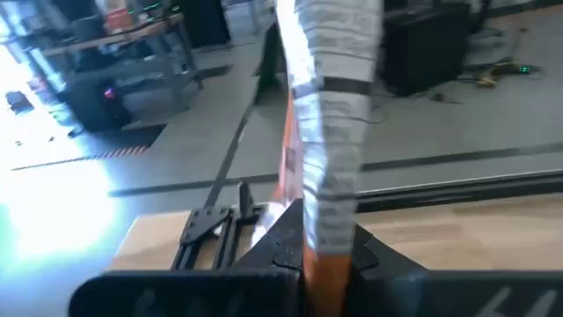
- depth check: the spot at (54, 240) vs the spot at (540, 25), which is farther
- The spot at (540, 25)
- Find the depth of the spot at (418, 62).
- 2.28 m
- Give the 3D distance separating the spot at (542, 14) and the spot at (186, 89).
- 4.42 m
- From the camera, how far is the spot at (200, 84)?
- 3.70 m
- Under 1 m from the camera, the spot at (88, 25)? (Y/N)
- N
